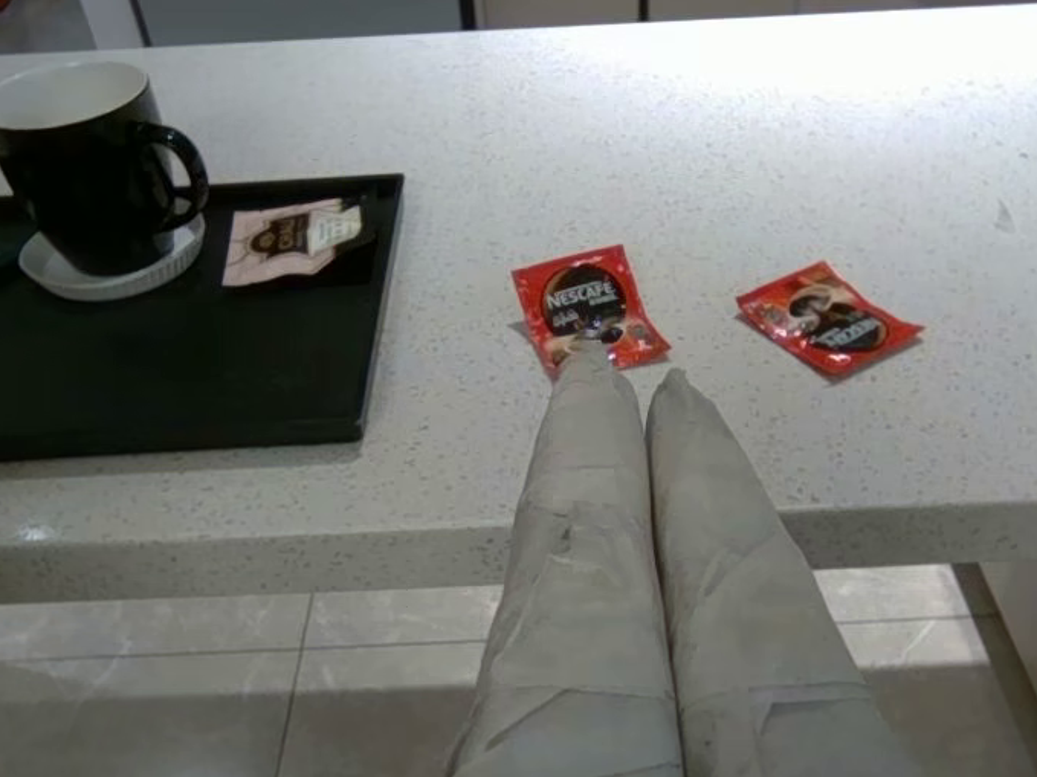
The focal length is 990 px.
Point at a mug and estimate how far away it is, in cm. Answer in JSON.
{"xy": [81, 142], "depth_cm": 50.5}
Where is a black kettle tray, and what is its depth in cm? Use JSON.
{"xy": [26, 374], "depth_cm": 50.9}
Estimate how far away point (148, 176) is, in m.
0.542
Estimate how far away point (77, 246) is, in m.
0.551
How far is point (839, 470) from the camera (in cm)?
44.2
